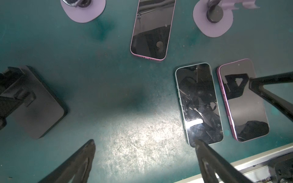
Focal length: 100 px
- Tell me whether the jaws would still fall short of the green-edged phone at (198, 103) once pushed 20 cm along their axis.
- no
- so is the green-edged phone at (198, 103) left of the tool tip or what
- no
